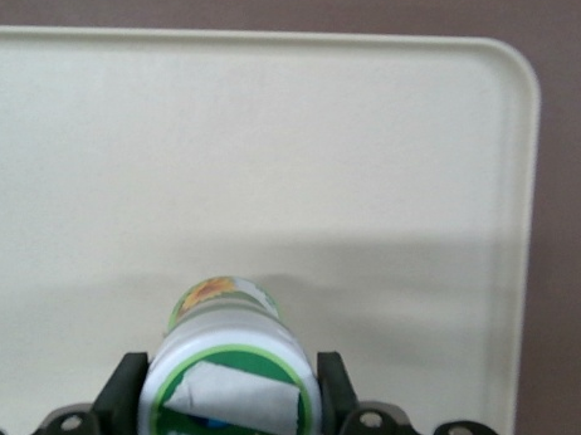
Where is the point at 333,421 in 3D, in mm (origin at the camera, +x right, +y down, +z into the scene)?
(10, 48, 115)

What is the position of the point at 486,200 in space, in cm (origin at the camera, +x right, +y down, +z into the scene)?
(11.1, -1.0, 28.2)

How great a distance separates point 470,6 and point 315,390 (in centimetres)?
23.3

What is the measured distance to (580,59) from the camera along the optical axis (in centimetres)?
27.8

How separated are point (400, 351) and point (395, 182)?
0.099 m

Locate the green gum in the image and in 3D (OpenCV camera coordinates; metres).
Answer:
[232, 428], at (-0.016, 0.057, 0.133)

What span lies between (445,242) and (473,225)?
0.060 feet

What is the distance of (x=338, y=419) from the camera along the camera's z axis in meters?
0.113

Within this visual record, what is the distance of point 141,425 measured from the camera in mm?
130

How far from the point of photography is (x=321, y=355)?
14.0cm

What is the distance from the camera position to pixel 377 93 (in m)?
0.271

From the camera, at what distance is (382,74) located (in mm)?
270

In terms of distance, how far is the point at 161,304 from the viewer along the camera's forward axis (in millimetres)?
278

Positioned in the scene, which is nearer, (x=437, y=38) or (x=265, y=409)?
(x=265, y=409)

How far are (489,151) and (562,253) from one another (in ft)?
0.251

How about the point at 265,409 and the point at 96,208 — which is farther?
the point at 96,208

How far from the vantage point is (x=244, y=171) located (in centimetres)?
27.2

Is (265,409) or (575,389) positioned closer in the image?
(265,409)
